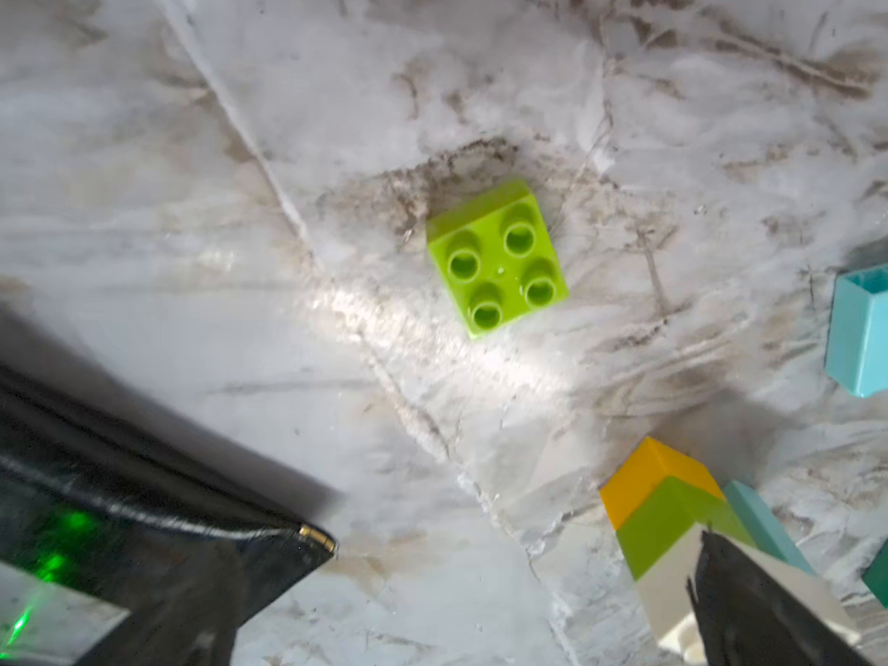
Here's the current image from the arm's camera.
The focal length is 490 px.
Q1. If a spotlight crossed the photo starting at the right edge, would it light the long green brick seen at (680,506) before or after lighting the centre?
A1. before

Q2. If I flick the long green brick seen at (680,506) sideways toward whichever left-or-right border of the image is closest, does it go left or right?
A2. right

